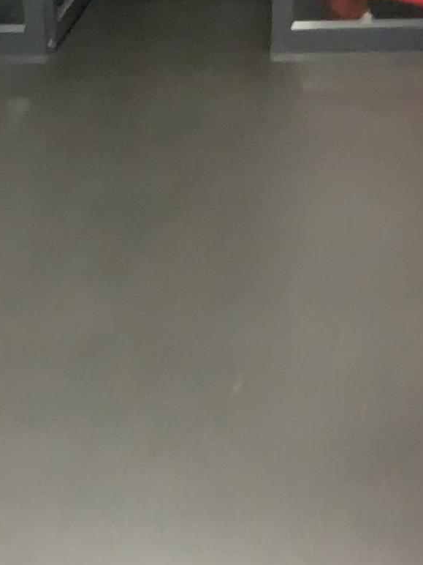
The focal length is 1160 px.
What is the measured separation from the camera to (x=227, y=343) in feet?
9.01

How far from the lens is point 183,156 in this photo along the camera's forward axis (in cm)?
379

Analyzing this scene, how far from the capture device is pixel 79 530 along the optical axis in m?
2.15

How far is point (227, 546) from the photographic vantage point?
211 cm

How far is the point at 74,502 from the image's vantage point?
222 centimetres

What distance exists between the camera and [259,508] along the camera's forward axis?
2216 mm

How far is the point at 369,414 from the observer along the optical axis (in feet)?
8.20

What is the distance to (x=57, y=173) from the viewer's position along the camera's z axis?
12.0 feet

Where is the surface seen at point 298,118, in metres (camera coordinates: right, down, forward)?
(0.30, -0.58, 4.12)

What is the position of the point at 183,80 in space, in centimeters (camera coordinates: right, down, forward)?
(-11, -79, 451)

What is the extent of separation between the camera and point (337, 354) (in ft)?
8.89
